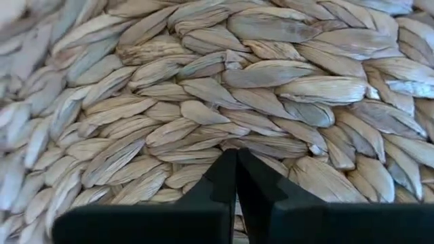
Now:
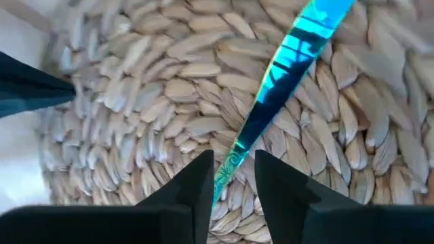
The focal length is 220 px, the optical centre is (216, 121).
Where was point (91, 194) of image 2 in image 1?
out of view
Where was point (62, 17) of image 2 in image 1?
out of view
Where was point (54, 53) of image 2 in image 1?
out of view
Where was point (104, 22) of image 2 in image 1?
out of view
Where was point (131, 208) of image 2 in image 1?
on the gripper
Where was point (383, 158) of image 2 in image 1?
out of view
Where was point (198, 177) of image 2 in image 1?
on the gripper
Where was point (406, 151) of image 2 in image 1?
out of view
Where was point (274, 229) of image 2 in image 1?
on the gripper
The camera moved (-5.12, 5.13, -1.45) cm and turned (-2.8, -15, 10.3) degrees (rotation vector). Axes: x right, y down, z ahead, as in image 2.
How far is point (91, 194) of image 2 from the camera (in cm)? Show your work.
Same point in image 1: out of view, so can't triangulate
Depth by eye ≈ 21.1 cm
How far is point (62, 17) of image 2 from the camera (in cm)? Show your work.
Same point in image 1: out of view, so can't triangulate
Depth by eye ≈ 17.5 cm
